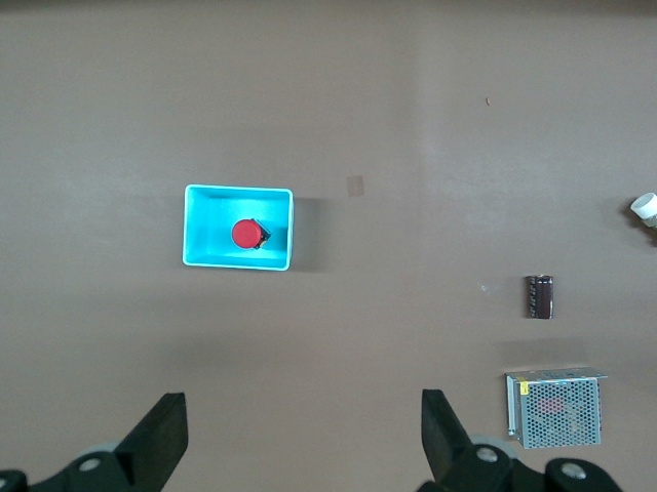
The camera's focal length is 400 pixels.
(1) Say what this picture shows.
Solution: It shows a few objects spread over a plain grey-brown surface, including a bright blue tray with a red button in it and a perforated metal casing, with black gripper fingers at the bottom.
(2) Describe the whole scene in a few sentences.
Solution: A plain grey-brown surface is seen from above, with a bright blue tray holding a red round-topped button on the left. On the right are a dark cylindrical object, a metal casing with a perforated side, and a white-capped item cut off by the edge of the photo. Two black gripper fingers reach in from the bottom.
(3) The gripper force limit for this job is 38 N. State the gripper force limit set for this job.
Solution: The gripper force limit is 38 N.
(4) At what distance from the camera does the point at (187, 260) appear?
Solution: 0.525 metres.
(5) Between the box seen at (205, 227) and the point at (585, 76), how far is it?
Solution: The distance is about 0.589 metres.
